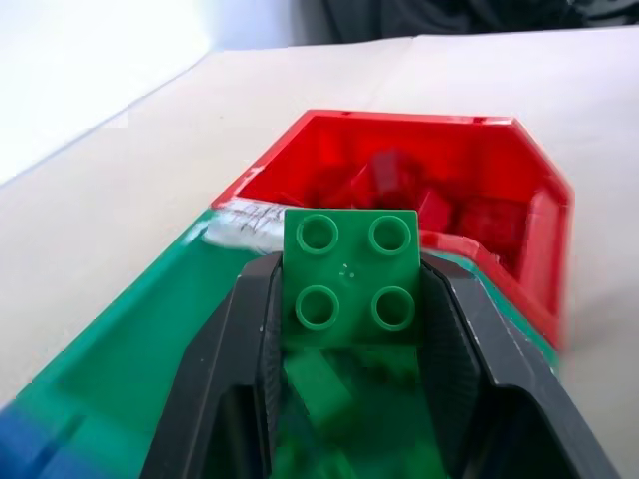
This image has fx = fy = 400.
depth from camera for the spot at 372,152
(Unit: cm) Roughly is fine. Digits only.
27
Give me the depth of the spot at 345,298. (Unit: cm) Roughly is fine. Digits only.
9
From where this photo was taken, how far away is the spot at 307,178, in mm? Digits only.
275
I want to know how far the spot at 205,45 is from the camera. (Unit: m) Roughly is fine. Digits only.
0.64
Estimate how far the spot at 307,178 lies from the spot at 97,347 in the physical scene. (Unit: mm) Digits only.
165
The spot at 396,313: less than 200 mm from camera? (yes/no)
Yes.
